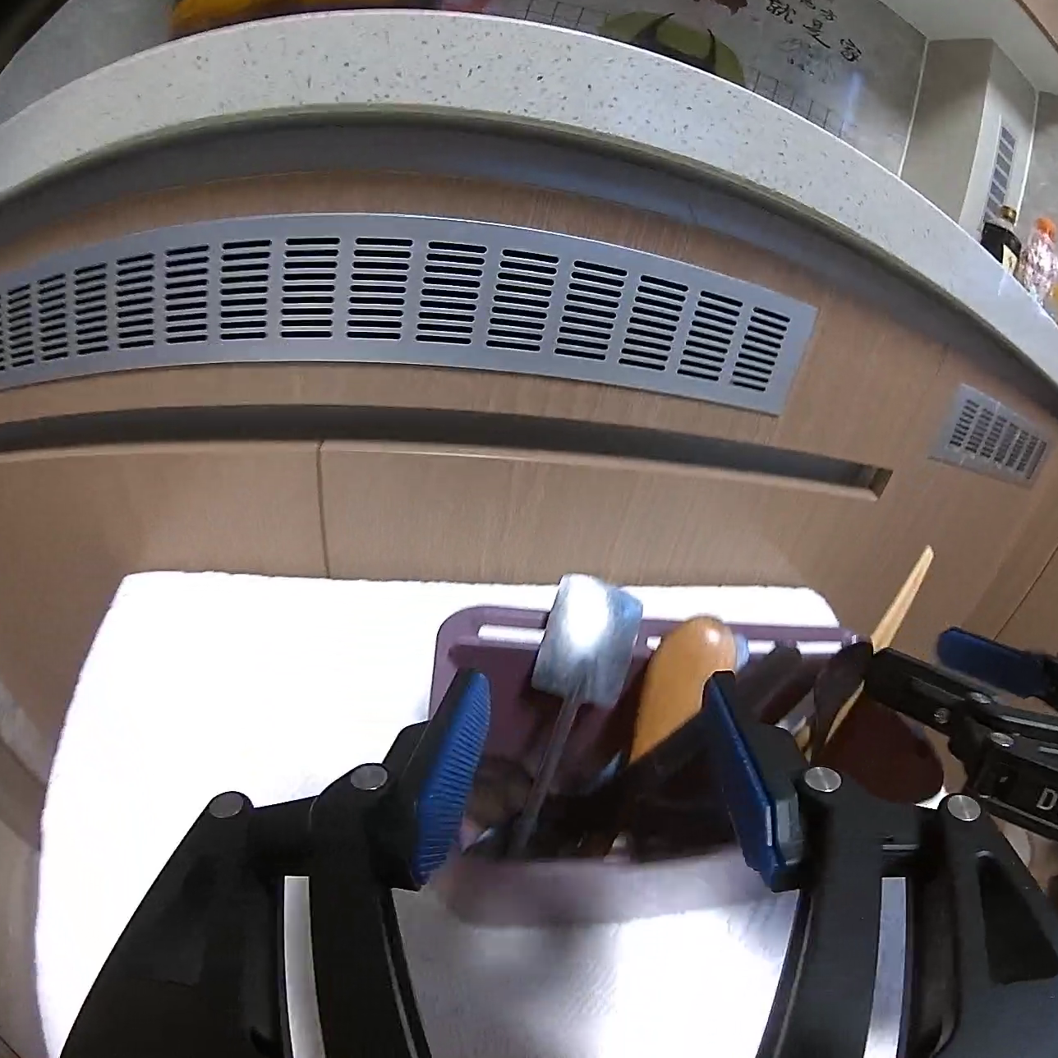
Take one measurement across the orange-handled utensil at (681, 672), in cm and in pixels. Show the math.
Real size: about 5.0 cm
Endpoints: (632, 734), (722, 622)
Size in pixels = sqrt((722 - 632)^2 + (734 - 622)^2) = 144 px
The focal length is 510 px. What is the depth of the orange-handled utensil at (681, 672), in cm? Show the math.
Distance = focal length * real size / size in pixels = 510 * 5.0 / 144 = 17.7 cm
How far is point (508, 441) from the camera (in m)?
0.29
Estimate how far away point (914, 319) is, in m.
0.29
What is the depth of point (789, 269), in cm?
25.7
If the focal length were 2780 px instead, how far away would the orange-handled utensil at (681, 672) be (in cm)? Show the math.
Distance = focal length * real size / size in pixels = 2780 * 5.0 / 144 = 96.5 cm
